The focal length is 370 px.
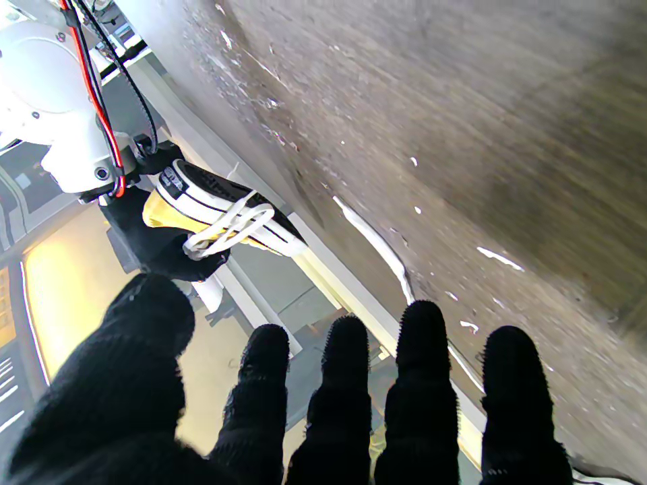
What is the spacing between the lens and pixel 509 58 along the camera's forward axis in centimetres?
9.1

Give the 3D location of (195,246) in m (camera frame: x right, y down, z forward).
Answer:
(-0.135, 0.005, 0.393)

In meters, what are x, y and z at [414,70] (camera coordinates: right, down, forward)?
(0.031, -0.057, 0.125)

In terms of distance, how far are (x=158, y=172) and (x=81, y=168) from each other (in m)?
0.066

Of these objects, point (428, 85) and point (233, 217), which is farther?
point (233, 217)

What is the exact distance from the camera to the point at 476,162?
0.427 feet

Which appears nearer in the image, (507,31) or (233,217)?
(507,31)

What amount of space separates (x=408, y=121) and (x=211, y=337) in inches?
22.65

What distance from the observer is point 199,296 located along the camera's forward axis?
671mm

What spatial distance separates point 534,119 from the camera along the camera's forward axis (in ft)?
0.317

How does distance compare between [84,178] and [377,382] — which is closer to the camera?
[84,178]

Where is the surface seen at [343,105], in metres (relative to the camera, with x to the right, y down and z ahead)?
(0.010, -0.071, 0.195)

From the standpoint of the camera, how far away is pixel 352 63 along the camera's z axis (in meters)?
0.159

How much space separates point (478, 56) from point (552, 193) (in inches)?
1.77

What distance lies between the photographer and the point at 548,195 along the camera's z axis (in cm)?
11.0

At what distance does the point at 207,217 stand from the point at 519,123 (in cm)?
31.3

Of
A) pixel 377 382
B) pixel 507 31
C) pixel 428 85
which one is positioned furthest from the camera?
pixel 377 382

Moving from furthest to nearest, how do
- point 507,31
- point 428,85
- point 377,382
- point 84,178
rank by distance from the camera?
point 377,382
point 84,178
point 428,85
point 507,31

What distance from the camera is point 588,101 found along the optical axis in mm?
80

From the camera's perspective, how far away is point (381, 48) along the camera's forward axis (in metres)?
0.133

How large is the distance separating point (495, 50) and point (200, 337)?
2.095 ft

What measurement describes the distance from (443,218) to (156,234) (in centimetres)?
29.8

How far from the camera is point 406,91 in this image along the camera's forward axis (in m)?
0.138
